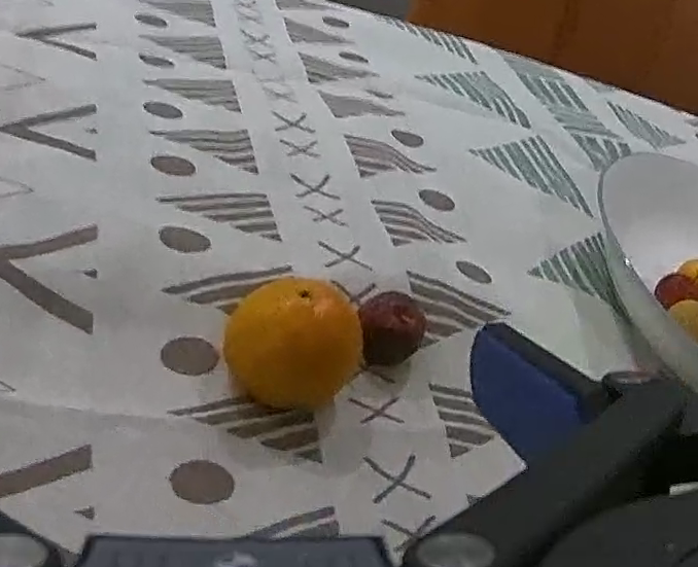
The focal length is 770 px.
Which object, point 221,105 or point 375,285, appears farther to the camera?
point 221,105

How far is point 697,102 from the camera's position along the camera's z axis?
855 mm

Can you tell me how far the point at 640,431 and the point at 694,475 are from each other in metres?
0.013

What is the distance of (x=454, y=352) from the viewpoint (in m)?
0.290

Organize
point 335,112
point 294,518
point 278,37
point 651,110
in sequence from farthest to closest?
point 651,110 → point 278,37 → point 335,112 → point 294,518

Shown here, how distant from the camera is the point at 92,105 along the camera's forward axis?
1.027 feet

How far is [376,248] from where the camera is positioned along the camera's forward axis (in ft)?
1.015

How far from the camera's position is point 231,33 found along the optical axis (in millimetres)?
417

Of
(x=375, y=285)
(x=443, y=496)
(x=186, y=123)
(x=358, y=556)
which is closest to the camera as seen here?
(x=358, y=556)

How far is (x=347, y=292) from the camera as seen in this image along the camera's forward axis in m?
0.283

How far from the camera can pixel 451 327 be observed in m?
0.295

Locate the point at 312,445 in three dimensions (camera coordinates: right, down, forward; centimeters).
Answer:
(-1.0, 5.1, 23.6)

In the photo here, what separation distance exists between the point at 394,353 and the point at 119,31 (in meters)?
0.232

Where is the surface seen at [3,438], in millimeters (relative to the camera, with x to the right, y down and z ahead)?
(-92, 45, 192)

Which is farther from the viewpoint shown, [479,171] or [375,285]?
[479,171]

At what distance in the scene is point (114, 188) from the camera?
0.905 feet

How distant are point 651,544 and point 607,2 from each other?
87.8 cm

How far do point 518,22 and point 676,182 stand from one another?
1.387 feet

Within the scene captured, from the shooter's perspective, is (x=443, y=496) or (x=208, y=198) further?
(x=208, y=198)

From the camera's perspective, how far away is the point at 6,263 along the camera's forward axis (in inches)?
9.05

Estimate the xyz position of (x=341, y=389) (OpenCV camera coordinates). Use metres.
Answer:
(-0.002, 0.036, 0.257)

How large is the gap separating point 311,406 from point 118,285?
0.074 meters

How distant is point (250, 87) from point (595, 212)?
199 millimetres
